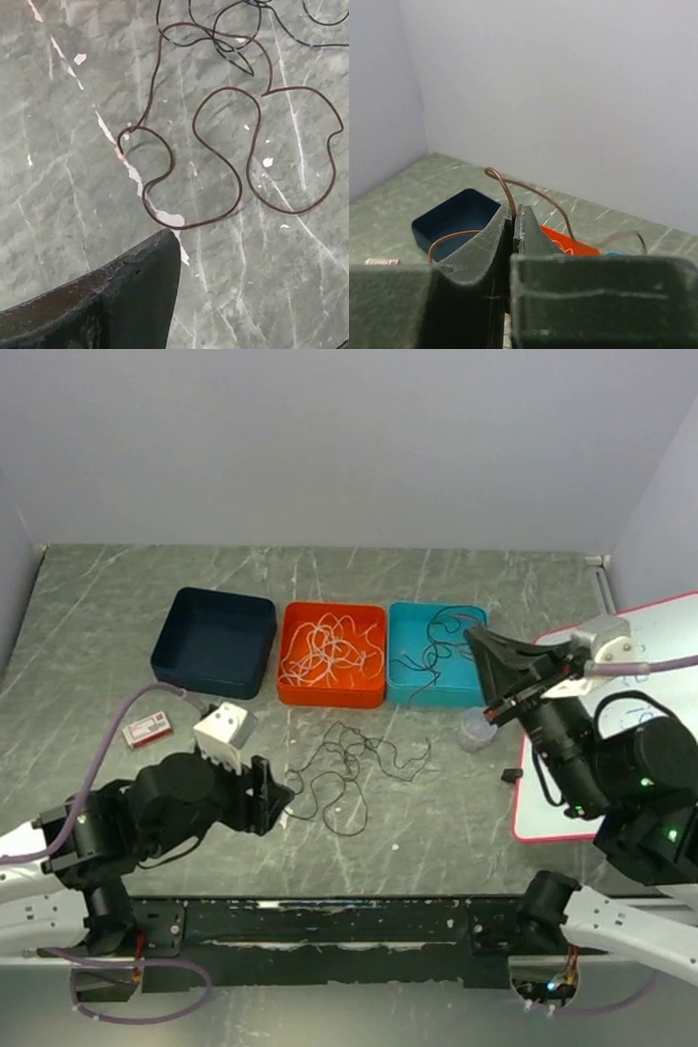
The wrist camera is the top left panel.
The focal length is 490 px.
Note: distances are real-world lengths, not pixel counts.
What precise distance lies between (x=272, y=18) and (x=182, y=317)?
22.7cm

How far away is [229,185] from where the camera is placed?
1.086ft

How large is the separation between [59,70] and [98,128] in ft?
0.15

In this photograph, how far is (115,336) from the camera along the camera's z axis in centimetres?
9.8

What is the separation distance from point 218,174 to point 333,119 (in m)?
0.10

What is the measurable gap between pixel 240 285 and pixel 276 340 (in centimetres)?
4.3

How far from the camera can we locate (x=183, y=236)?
0.32 m

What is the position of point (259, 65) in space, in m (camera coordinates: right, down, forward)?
(0.063, -0.080, 0.354)

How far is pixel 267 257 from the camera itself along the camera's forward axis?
322 mm

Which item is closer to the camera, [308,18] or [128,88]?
[128,88]

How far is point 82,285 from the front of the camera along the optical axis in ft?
0.34

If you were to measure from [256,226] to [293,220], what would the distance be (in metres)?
0.03

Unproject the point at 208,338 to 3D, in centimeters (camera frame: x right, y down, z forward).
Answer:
(2.2, 10.4, 30.8)

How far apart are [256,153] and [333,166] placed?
0.06 m

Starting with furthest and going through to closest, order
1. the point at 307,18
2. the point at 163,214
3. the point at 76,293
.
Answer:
the point at 307,18 → the point at 163,214 → the point at 76,293

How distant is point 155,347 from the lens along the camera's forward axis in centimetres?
12.6

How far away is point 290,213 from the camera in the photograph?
1.064 feet

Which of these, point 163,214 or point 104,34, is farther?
point 104,34

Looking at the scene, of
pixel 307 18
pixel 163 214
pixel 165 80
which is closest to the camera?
pixel 163 214

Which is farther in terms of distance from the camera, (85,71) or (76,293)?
(85,71)

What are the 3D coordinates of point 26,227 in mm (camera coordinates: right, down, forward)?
(-85, 32, 314)

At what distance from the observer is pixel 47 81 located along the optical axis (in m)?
0.34

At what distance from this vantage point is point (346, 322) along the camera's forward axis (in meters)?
0.32
